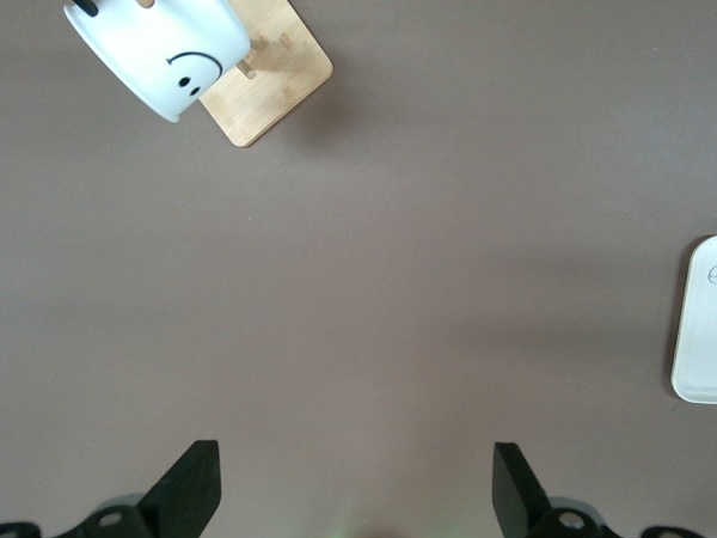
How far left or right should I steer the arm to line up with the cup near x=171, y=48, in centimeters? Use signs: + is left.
+13.4
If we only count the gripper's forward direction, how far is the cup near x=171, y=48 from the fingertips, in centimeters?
16.4
